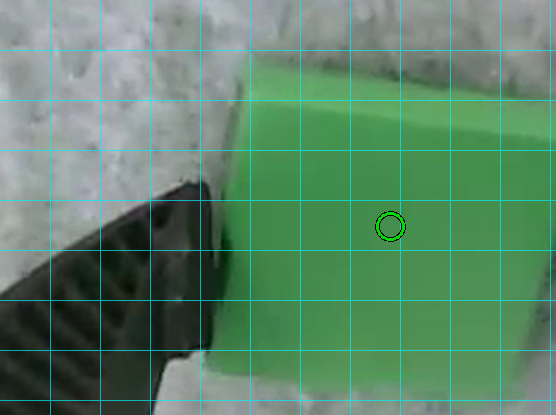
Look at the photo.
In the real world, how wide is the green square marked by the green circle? 3.6 cm
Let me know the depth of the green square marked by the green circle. 11.3 cm
